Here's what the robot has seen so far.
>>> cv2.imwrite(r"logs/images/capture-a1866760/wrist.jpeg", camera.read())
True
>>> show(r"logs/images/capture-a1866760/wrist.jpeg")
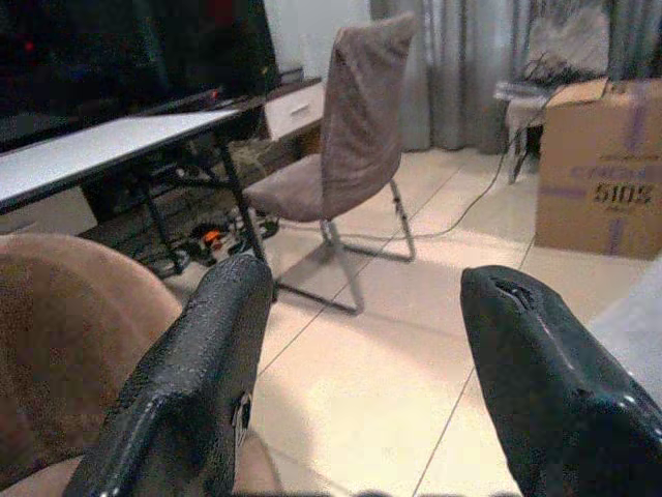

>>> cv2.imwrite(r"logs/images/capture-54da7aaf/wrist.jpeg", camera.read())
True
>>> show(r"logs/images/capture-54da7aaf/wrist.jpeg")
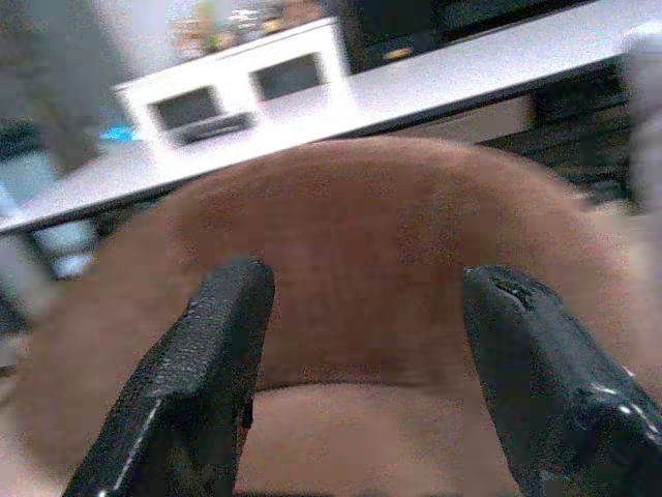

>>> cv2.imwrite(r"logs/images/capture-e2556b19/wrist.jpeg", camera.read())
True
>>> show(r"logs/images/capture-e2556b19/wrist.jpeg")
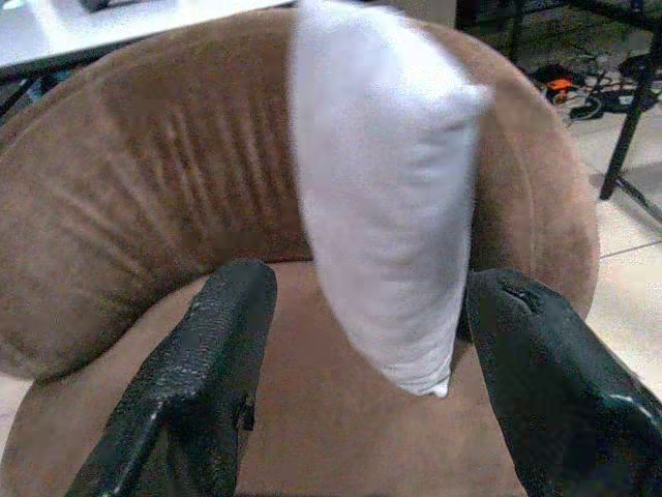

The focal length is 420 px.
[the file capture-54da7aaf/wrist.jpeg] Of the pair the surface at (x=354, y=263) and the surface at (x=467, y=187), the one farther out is the surface at (x=354, y=263).
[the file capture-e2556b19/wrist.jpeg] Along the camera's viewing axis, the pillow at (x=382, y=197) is 37 centimetres out.
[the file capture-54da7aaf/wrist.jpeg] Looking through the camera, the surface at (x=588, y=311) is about 39 centimetres away.
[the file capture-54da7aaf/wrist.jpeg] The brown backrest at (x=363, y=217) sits 60 centimetres from the camera.
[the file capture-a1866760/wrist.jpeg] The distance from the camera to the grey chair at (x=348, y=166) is 118 centimetres.
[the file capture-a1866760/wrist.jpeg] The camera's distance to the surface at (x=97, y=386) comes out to 56 centimetres.
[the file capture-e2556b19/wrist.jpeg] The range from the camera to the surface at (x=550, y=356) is 7 centimetres.
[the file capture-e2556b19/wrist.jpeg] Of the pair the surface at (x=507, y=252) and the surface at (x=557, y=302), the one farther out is the surface at (x=507, y=252).
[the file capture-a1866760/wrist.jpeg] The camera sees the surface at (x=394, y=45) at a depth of 110 centimetres.
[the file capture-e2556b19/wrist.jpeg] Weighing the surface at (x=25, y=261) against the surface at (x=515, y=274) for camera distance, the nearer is the surface at (x=515, y=274).
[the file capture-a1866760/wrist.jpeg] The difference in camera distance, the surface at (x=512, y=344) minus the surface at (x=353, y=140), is -106 centimetres.
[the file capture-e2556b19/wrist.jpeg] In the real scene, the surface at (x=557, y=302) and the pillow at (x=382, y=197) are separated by 30 centimetres, point to point.
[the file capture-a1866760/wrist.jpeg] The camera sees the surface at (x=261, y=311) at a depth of 9 centimetres.
